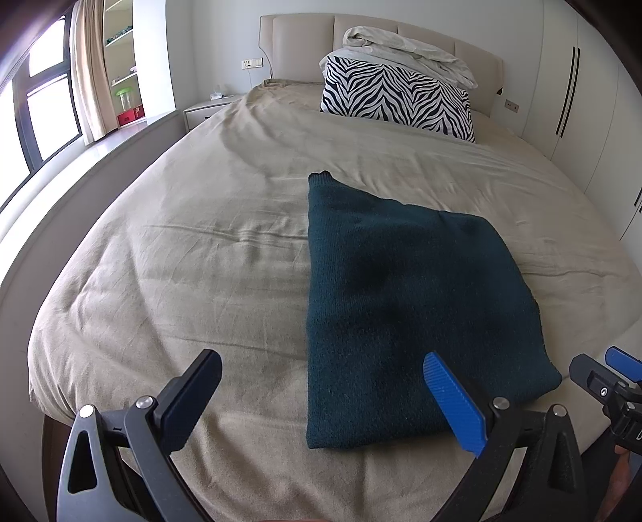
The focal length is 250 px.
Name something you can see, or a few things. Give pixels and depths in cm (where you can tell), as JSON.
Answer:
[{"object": "crumpled pale grey duvet", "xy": [405, 52]}, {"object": "dark teal knitted sweater", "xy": [401, 305], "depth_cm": 19.1}, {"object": "padded beige headboard", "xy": [297, 44]}, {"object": "wrinkled beige bed sheet", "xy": [201, 261], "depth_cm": 24.6}]

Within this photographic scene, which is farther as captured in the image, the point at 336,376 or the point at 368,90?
the point at 368,90

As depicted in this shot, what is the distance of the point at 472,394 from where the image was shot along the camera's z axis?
0.233ft

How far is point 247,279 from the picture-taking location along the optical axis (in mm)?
235

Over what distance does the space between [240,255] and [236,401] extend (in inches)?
5.91

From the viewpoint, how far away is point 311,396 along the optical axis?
15.7 cm

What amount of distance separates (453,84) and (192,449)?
1.312m

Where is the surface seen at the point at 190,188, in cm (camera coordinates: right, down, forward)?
(-21.3, -14.4, 34.4)

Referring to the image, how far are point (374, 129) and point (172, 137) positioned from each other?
4.950 ft

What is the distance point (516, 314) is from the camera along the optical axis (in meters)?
0.186

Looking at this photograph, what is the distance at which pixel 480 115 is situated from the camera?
50.61 inches

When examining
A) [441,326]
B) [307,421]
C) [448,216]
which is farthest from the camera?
[448,216]

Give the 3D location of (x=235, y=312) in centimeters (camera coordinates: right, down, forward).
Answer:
(-7.7, 3.2, 21.1)

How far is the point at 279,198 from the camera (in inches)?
12.87

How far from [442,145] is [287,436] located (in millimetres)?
774

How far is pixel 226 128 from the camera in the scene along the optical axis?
0.563m

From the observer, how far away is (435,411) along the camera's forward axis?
0.140 m

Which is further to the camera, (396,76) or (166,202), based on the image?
(396,76)
